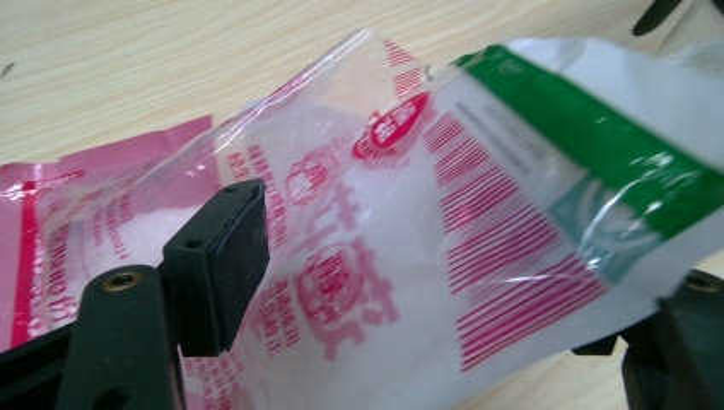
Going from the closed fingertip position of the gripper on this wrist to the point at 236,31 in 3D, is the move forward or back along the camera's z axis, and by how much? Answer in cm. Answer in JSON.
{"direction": "forward", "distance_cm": 14.2}

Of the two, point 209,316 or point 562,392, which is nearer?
point 209,316

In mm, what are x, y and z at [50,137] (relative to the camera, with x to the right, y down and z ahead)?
(-177, -39, 208)

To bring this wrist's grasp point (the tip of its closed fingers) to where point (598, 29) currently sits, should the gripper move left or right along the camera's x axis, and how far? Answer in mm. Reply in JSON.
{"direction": "right", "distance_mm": 148}

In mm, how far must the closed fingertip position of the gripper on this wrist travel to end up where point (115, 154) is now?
168

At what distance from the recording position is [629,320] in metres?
0.065

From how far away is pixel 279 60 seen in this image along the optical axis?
23.7 cm

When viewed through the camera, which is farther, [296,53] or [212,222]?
[296,53]

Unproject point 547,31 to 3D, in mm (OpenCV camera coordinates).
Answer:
(124, -116, 246)

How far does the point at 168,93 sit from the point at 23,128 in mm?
82

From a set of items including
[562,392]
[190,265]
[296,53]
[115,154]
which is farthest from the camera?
[296,53]

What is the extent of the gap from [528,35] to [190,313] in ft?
0.863

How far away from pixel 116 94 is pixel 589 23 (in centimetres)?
31.1

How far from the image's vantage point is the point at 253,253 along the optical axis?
0.086 m

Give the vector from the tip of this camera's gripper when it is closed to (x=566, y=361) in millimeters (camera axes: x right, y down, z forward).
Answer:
(69, 53, 28)

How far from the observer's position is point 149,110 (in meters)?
0.218

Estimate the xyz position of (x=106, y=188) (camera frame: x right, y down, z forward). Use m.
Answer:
(-0.119, -0.008, 0.172)

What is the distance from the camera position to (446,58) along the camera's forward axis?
235mm

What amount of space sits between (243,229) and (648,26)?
24.6 centimetres

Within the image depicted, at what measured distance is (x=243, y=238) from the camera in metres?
0.081

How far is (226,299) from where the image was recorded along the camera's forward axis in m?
0.073

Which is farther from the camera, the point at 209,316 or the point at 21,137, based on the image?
the point at 21,137

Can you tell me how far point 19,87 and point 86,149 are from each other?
0.267ft

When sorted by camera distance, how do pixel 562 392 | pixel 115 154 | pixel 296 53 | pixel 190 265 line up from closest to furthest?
pixel 190 265, pixel 562 392, pixel 115 154, pixel 296 53

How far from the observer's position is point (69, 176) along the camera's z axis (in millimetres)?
183

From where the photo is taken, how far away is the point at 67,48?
0.251 m
